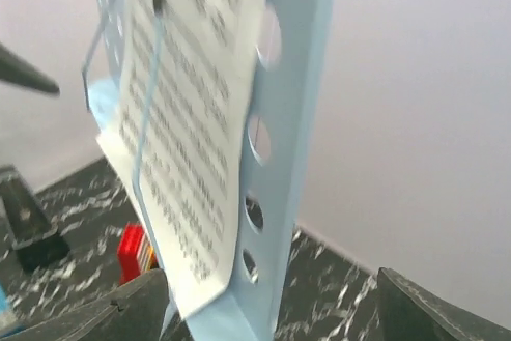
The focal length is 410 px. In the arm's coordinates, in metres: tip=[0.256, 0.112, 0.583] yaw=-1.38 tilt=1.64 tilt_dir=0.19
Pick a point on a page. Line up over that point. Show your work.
Page: at (214, 12)
Where the gripper would land: below the image
Gap right in the image ≈ -0.030 m
Gap up in the image ≈ 0.096 m
Image right, in the arm's axes = (cos(yaw), sin(yaw)) = (cos(-1.38), sin(-1.38)) = (0.190, -0.982)
Image up, in the arm's axes = (-sin(yaw), cos(yaw)) = (0.982, 0.190)
Move = gap right × image right + gap up × image up = -0.030 × (0.190, -0.982) + 0.096 × (0.982, 0.190) = (0.089, 0.048) m
Target = tip + move = (0.256, 0.112) + (0.089, 0.048) = (0.345, 0.160) m
Length of the move = √(0.089² + 0.048²) = 0.101 m
Lined up before moving (within 0.02 m)? 0.101 ≥ 0.02, so no
